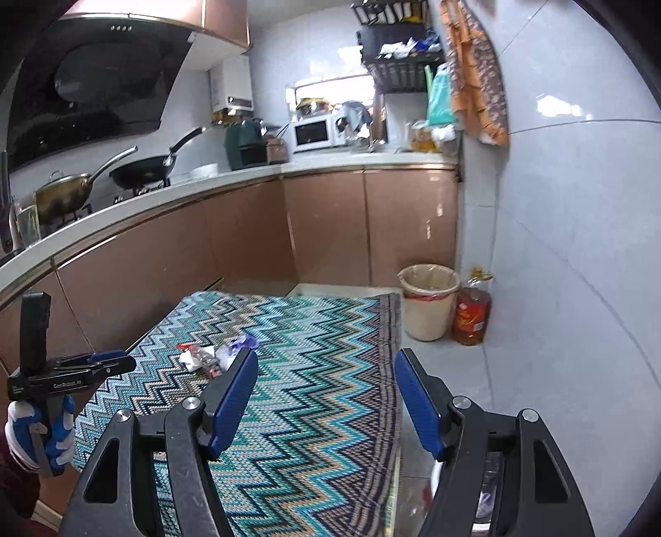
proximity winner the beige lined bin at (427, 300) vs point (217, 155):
The beige lined bin at (427, 300)
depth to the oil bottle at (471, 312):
94 centimetres
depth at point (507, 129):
56 centimetres
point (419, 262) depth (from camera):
125 centimetres
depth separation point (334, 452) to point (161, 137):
75 centimetres
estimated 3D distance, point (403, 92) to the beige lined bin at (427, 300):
139 centimetres
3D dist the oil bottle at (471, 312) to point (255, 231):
101 centimetres
